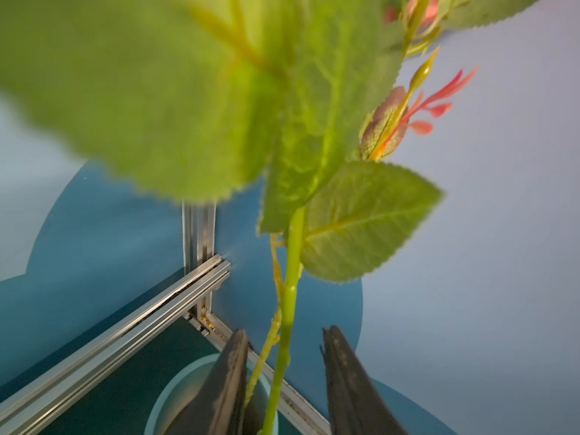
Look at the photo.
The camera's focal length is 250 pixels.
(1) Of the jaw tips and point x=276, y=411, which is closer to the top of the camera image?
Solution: the jaw tips
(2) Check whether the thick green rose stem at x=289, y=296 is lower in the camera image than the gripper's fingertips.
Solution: no
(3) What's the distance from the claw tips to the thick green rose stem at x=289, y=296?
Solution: 24mm
